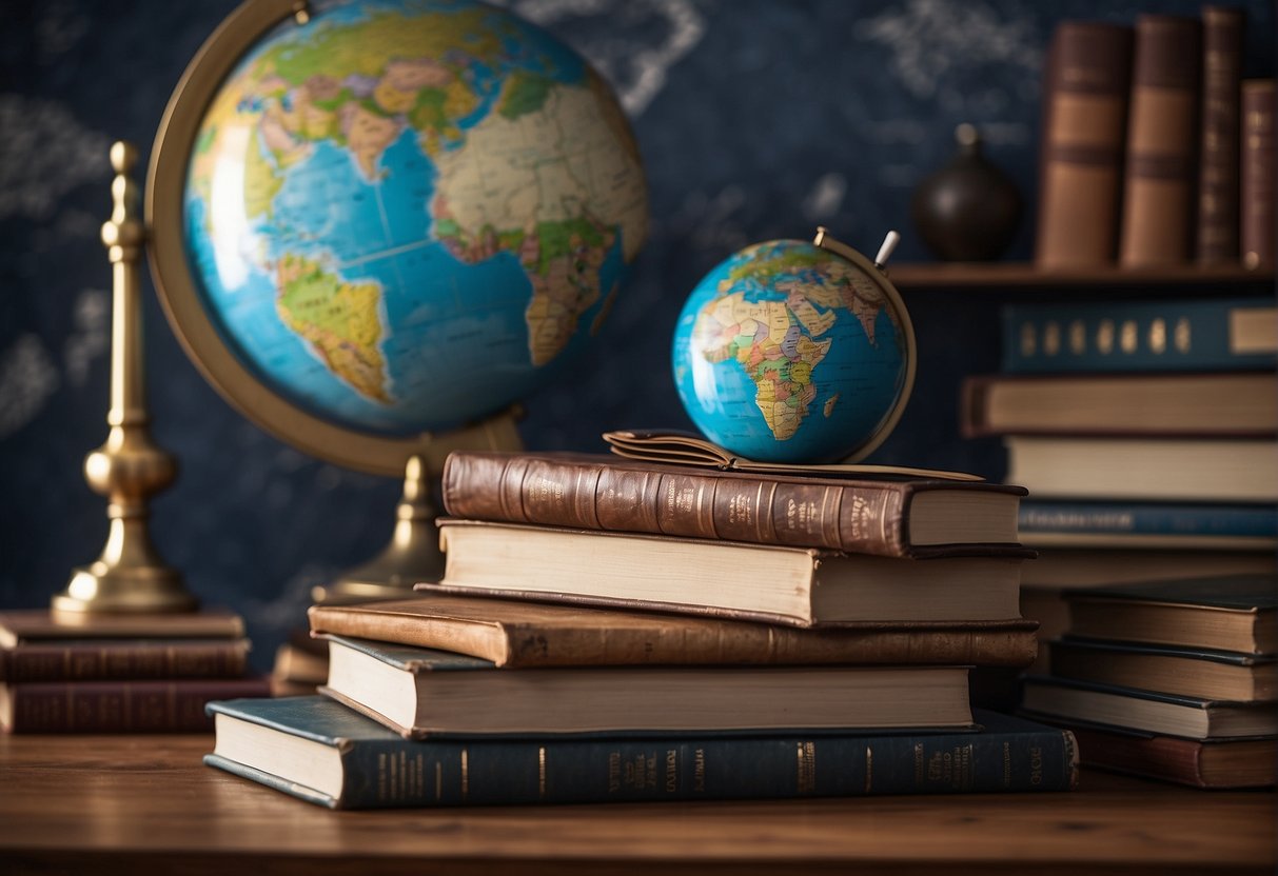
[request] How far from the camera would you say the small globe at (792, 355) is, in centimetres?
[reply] 72.2 centimetres
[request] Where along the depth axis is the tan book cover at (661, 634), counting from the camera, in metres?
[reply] 0.699 metres
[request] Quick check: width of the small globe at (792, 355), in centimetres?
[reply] 7.6 centimetres
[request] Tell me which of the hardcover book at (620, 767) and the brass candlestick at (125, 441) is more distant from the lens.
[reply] the brass candlestick
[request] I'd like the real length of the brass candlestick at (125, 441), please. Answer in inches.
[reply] 7.1 inches
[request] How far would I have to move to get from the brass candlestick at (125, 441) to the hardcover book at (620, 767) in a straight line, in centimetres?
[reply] 29.8 centimetres
